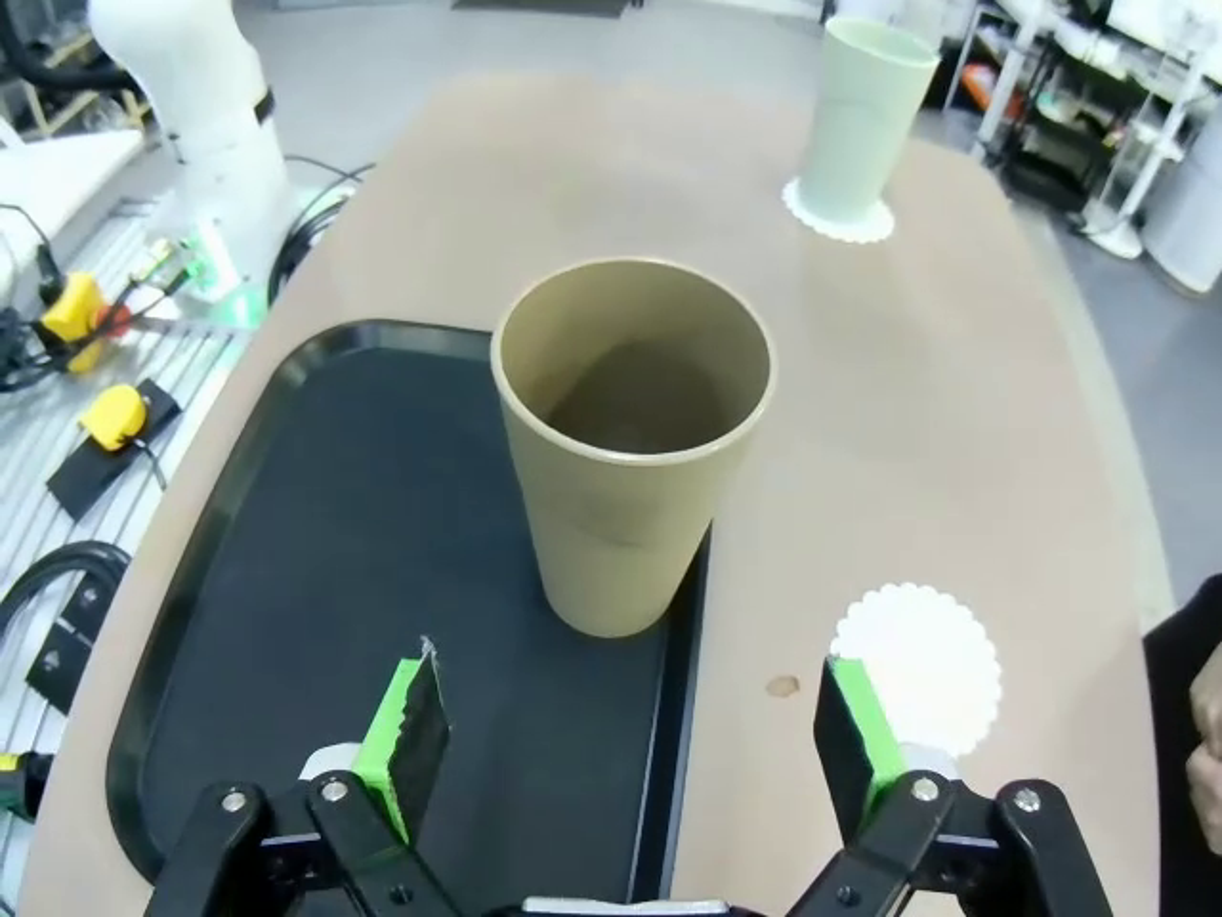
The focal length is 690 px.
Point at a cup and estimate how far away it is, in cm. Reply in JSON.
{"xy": [634, 371], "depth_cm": 26.4}
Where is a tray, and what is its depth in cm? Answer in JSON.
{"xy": [363, 526], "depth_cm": 34.0}
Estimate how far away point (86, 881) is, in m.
0.221
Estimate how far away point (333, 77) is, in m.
2.440
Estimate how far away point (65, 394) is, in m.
0.557
